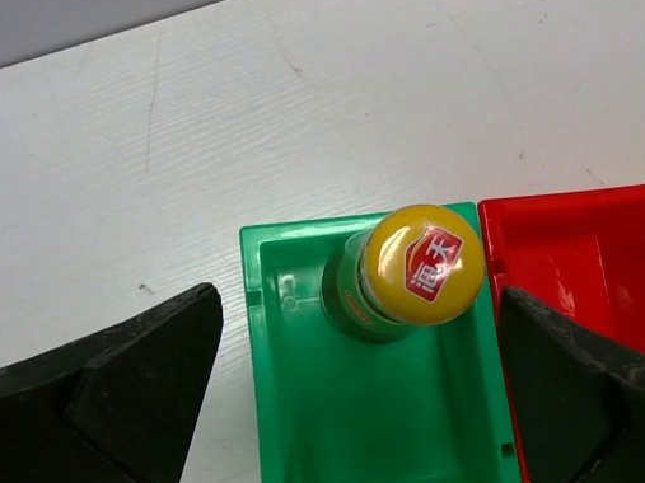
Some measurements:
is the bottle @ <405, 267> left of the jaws nope
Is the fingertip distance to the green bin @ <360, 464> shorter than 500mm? yep
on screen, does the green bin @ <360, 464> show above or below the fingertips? below
